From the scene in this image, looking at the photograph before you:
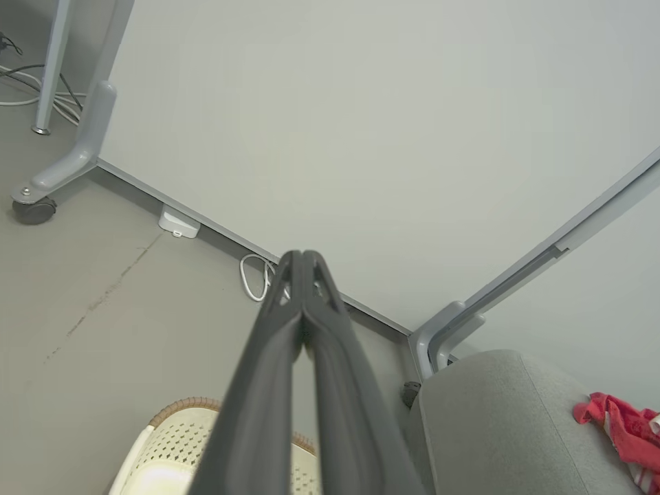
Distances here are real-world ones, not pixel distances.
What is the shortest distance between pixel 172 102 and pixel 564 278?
98.7 centimetres

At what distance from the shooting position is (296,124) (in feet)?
2.14

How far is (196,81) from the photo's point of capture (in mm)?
607

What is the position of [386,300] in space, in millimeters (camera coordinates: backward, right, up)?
(-908, 148, -140)

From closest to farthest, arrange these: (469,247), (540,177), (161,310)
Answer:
(161,310)
(540,177)
(469,247)

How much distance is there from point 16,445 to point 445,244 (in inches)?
32.37

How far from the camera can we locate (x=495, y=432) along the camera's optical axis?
0.56 meters

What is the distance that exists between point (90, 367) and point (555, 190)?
926 mm

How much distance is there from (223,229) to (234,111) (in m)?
0.28

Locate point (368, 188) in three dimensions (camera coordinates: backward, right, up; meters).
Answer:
(-0.728, 0.084, 0.129)

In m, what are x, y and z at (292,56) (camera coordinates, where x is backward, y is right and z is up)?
(-0.585, -0.067, 0.343)

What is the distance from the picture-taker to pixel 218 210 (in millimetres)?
761

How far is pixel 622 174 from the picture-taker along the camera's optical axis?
0.70 meters

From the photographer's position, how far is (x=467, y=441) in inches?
22.93

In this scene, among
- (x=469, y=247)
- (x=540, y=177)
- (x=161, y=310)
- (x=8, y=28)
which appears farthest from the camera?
(x=8, y=28)

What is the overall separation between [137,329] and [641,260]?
1116 mm

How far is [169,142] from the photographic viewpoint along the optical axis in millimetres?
672

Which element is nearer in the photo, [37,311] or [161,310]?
[37,311]

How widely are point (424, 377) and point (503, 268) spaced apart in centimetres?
34.4

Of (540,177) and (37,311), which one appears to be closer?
(37,311)

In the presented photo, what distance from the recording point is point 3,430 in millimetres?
380

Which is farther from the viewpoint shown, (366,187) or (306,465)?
(366,187)

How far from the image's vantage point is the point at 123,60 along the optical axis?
0.59 meters
